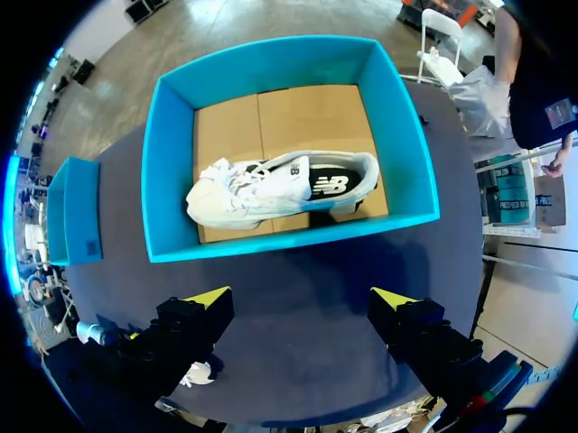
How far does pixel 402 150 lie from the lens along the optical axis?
24.3 centimetres

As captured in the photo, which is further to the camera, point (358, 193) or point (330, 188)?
point (330, 188)

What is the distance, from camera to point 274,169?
23.4 centimetres

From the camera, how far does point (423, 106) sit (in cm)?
32.2

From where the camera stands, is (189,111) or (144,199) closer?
(144,199)

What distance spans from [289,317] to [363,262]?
0.570 feet

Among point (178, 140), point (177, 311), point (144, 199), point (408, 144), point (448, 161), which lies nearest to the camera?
point (177, 311)

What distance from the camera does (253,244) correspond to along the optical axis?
0.622ft

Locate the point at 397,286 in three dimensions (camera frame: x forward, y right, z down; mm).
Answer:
(330, 191, 129)

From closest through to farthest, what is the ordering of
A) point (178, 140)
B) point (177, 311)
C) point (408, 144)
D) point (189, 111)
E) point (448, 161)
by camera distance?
point (177, 311), point (408, 144), point (178, 140), point (189, 111), point (448, 161)

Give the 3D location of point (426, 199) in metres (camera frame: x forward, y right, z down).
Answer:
(0.208, 0.163, -0.029)

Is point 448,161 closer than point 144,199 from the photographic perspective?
No

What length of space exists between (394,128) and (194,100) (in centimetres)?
37.6

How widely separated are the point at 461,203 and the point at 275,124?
0.447 metres

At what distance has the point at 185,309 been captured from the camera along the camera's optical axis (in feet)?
0.214

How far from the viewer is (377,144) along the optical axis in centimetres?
31.9

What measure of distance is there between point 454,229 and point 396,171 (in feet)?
0.731

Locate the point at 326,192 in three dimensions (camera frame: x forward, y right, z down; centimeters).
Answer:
(27.4, 3.6, -4.3)

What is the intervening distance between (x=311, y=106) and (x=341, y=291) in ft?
1.170

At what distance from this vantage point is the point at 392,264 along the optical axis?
12.94 inches

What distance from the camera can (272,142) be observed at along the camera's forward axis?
0.322 metres

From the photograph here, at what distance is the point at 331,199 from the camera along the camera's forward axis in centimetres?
21.8

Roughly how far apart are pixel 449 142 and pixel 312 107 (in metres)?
0.333
